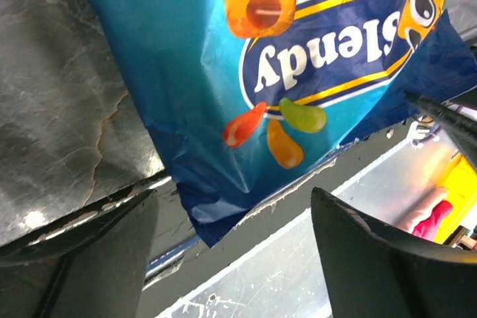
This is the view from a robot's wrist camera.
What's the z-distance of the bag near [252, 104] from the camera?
about 0.104 m

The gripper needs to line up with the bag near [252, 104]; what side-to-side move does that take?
right: 0.008 m

